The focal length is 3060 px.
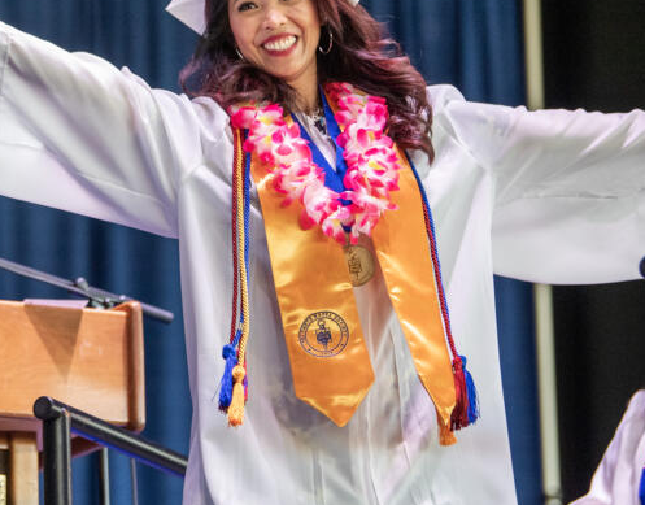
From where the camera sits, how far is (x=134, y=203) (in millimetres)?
4874

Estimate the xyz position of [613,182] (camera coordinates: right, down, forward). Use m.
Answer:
(0.51, -0.12, 5.37)

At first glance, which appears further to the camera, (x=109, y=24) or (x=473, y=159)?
(x=109, y=24)

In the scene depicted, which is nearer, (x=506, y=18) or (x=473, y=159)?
(x=473, y=159)

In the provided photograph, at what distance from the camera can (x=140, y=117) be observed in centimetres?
478

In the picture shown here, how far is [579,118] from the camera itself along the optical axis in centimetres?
525

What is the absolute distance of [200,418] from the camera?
4533 millimetres

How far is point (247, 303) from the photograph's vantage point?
4542 mm

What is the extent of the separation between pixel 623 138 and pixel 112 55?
4.84m

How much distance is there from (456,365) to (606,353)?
5.04 m

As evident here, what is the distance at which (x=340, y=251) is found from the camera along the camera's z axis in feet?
15.4

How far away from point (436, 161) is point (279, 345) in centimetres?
57

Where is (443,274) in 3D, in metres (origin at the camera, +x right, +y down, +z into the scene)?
(0.19, 0.04, 4.90)

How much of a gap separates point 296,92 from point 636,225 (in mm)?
702

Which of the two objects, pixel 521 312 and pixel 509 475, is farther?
pixel 521 312

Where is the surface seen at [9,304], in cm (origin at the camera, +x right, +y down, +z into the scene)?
(-50, 8, 491)

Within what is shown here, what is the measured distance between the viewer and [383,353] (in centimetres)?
469

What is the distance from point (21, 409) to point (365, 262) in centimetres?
61

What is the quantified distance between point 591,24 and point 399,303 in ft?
17.5

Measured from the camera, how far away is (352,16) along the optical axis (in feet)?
17.3

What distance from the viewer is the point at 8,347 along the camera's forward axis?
194 inches
